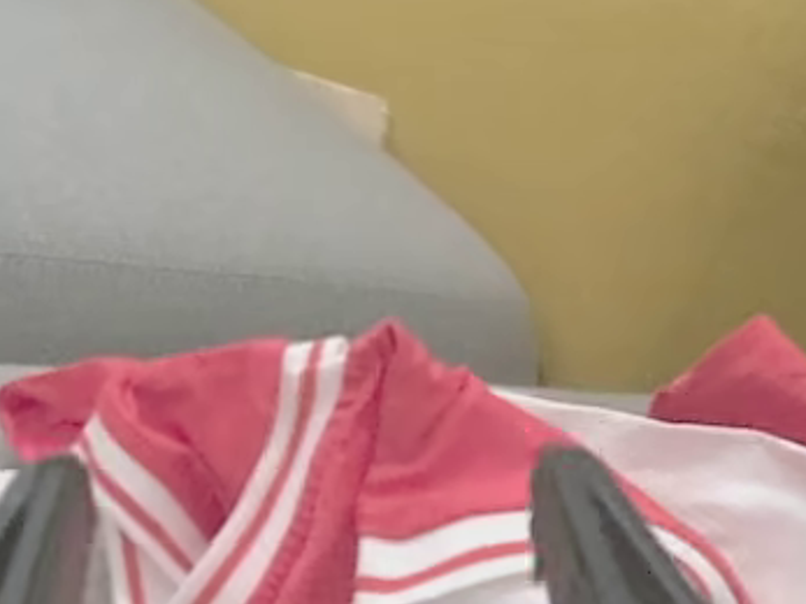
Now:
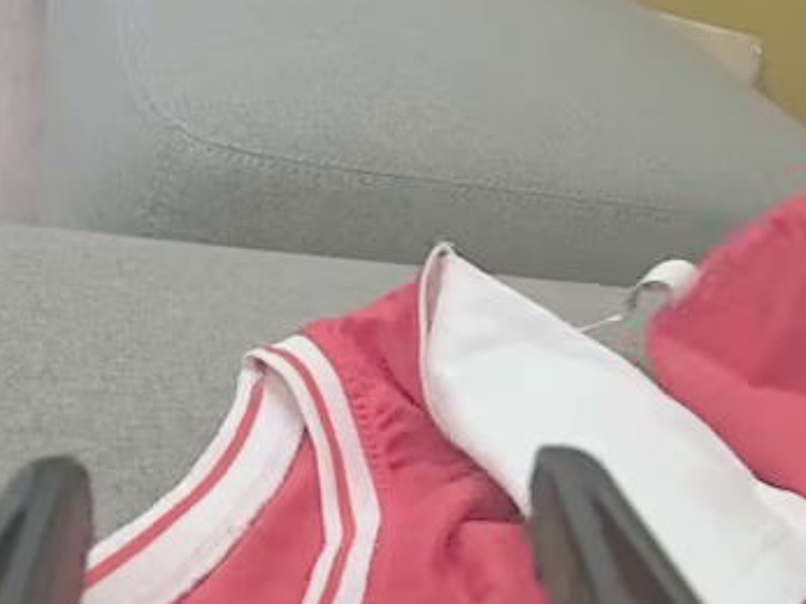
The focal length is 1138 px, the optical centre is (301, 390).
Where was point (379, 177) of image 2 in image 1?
out of view
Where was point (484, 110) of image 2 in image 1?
[103, 180]
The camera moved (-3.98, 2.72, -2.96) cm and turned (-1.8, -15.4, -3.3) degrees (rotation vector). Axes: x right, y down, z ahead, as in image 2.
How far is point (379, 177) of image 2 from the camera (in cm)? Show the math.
In image 1: out of view, so can't triangulate
Depth ~ 64.1 cm
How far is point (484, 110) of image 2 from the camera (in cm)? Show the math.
In image 1: (103, 180)
Lens distortion: small
With the camera's turn undone = (103, 180) rotated by (1.8, 15.4, 3.3) degrees = (424, 142)
Disparity in x = 424 - 484 = -60 px
Pixels from centre = 424 - 301 = 123 px
Depth = (focal length * move right - pixels from centre * move ahead) / disparity = (1138 * (-3.98) - 123 * (-2.96)) / (-60) = (-4529.24 - (-364.08)) / (-60) = -4165.16 / (-60) = 69.4 cm
